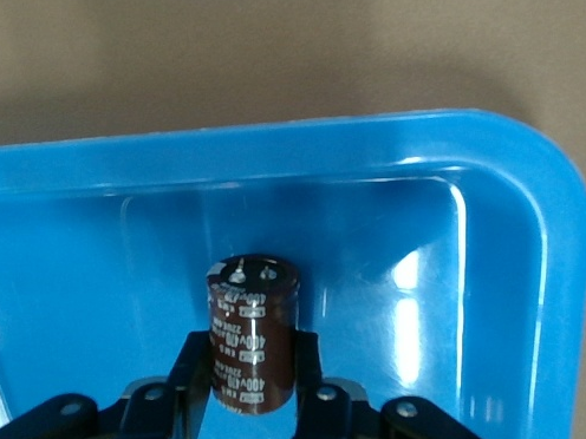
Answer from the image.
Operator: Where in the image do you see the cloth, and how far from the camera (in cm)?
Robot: I can't tell, because I don't see any cloth.
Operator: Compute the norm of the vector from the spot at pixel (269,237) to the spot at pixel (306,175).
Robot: The actual distance between the spot at pixel (269,237) and the spot at pixel (306,175) is close to 4.7 cm.
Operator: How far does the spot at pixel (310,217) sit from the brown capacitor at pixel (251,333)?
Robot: distance from the brown capacitor at pixel (251,333) to the spot at pixel (310,217) is roughly 4.3 cm
